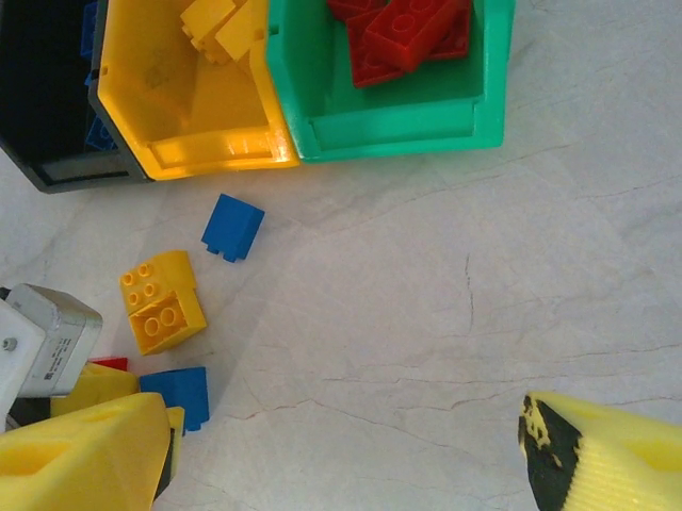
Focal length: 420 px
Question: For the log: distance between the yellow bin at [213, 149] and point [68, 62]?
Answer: approx. 0.20 meters

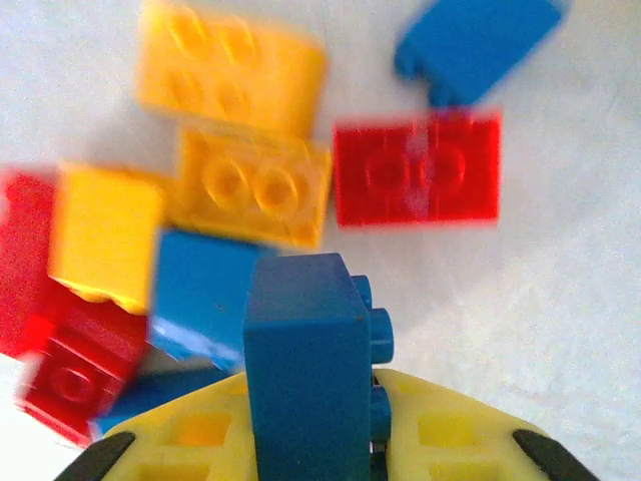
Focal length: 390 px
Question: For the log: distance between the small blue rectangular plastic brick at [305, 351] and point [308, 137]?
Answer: approx. 0.09 meters

